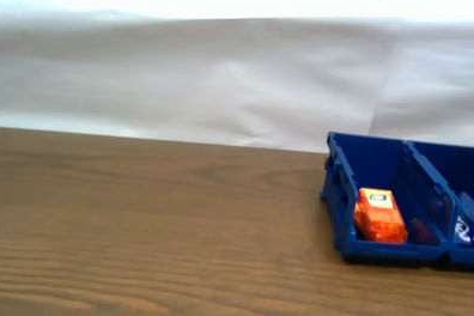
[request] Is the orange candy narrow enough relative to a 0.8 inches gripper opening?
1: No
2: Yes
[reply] 1
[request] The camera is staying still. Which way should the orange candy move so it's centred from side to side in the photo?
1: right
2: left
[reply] 2
